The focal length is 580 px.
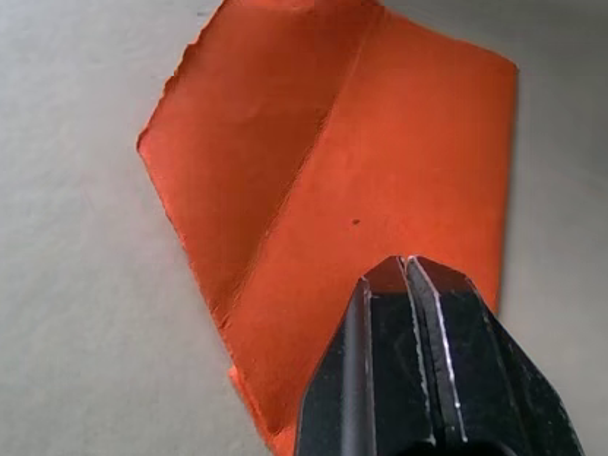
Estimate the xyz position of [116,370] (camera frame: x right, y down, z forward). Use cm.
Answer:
(-3.0, 2.3, 9.4)

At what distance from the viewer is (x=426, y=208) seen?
0.380 feet

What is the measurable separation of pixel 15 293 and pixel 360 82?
0.268 ft

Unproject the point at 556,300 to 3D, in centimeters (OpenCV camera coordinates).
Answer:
(4.9, 1.4, 10.7)

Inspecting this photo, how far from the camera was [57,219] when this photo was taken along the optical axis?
0.110 m

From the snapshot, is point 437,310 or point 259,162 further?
point 259,162

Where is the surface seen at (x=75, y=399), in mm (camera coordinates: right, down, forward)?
(-35, 26, 91)

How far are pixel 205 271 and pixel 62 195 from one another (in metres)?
0.033

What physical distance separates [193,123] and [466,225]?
0.195 ft

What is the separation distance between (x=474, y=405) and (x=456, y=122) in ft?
0.281

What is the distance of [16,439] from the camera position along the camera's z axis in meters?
0.087

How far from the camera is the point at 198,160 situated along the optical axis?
0.377 feet

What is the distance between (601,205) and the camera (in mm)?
123

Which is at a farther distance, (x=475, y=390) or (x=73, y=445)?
(x=73, y=445)

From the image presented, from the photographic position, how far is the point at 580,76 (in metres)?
0.148

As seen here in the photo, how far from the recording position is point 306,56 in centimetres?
13.2

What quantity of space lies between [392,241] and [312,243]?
0.016 meters

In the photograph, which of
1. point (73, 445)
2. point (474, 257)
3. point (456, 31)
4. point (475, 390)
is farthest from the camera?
point (456, 31)

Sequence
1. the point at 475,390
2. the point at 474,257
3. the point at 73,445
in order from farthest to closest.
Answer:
the point at 474,257 → the point at 73,445 → the point at 475,390

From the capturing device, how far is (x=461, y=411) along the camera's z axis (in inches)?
2.30

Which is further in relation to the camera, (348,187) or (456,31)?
(456,31)

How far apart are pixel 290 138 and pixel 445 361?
6.7 centimetres

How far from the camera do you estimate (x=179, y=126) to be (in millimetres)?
120
